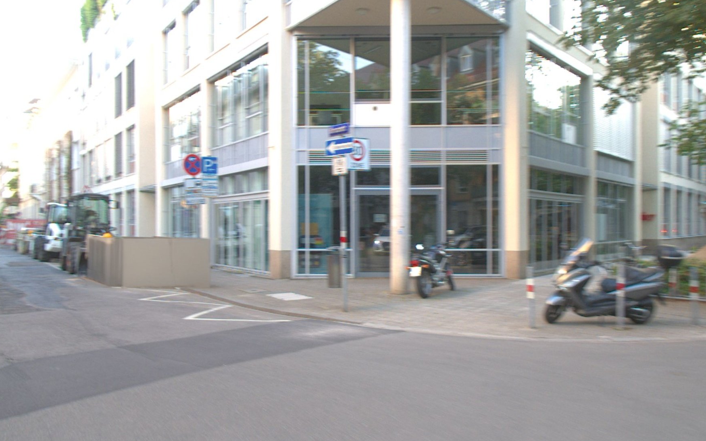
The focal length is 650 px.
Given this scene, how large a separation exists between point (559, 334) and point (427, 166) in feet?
27.9

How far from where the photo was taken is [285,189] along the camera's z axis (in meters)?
18.0

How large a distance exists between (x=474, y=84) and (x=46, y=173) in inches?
2287

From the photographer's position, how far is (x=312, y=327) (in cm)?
1038

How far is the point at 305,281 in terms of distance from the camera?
17.5m

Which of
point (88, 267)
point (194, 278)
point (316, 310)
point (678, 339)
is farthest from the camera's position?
point (88, 267)

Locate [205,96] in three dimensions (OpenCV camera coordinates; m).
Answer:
(-5.31, -4.24, 23.57)

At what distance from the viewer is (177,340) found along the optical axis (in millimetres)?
9271

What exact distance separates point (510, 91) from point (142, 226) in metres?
21.4

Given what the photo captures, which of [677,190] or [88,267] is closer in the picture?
[88,267]

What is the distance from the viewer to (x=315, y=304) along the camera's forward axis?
43.8 ft

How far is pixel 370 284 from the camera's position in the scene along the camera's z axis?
54.8 ft

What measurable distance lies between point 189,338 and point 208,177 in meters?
7.90

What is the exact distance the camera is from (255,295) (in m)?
15.1

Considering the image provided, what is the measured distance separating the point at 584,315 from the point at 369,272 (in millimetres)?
8112

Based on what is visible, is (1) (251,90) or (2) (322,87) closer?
(1) (251,90)

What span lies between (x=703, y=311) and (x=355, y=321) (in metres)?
6.72

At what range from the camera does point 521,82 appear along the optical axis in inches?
695

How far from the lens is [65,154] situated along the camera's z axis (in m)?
58.6

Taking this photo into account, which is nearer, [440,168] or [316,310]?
[316,310]

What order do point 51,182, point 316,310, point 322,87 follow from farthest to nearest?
1. point 51,182
2. point 322,87
3. point 316,310

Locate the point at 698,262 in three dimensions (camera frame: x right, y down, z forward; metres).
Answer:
(7.82, 0.90, 14.59)

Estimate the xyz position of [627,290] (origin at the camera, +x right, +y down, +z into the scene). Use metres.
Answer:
(4.50, 1.09, 10.56)
